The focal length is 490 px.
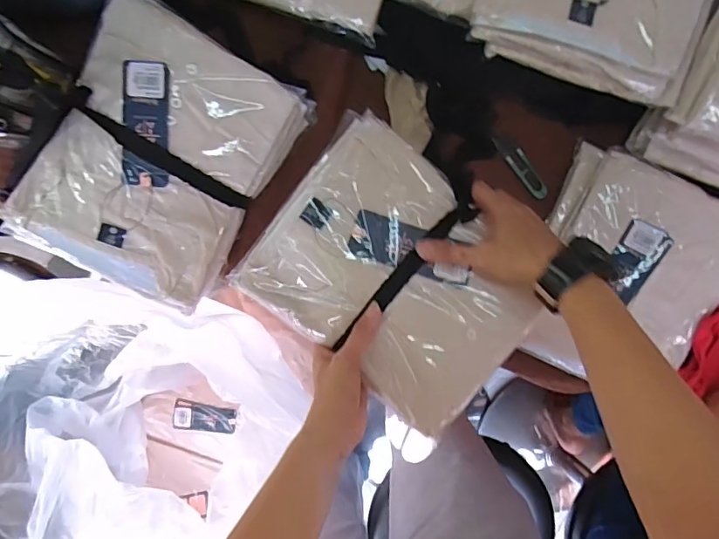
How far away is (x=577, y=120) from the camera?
0.616 m

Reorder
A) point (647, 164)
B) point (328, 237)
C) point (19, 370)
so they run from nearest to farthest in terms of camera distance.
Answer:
1. point (328, 237)
2. point (647, 164)
3. point (19, 370)

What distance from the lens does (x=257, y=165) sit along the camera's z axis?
1.750ft

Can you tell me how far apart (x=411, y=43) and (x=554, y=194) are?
0.834 ft

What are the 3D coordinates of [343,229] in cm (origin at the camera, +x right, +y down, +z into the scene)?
(-1.6, -3.9, 47.4)

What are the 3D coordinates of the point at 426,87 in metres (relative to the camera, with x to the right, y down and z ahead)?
(0.079, -0.216, 0.580)

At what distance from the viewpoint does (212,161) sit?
1.681 ft

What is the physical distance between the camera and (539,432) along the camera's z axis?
1243mm

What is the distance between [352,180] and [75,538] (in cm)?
55.8

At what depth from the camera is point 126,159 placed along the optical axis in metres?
0.488

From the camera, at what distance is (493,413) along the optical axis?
1.281m

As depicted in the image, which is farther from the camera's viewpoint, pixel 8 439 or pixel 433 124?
pixel 8 439

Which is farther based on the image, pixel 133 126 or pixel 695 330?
pixel 695 330

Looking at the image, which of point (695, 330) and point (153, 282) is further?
point (695, 330)

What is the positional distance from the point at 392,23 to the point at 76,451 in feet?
2.170

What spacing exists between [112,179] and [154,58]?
0.127m

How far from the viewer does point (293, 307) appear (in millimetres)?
488

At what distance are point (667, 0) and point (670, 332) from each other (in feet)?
1.214

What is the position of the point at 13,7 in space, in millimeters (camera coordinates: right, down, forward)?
(-359, -272, 506)

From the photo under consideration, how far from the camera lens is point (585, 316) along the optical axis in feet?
1.264

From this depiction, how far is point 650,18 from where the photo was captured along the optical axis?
49.1 cm

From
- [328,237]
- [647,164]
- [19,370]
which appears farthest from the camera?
[19,370]

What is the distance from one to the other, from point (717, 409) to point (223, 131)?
2.159 ft
